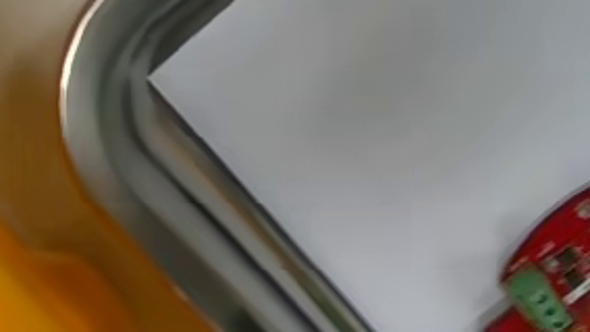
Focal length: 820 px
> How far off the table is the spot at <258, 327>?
2.8 cm
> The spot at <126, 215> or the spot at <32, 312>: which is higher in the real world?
the spot at <32, 312>
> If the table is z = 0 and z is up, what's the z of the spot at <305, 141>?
0.0 cm
